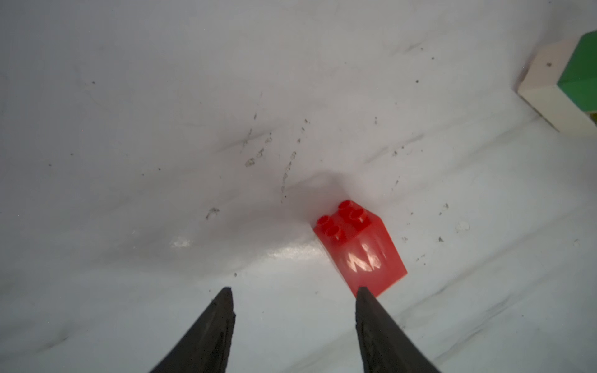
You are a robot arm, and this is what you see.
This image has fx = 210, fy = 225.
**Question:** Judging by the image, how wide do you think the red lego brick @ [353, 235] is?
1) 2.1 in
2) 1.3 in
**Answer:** 2) 1.3 in

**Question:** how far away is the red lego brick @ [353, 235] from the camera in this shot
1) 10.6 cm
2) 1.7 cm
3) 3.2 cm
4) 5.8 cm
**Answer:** 1) 10.6 cm

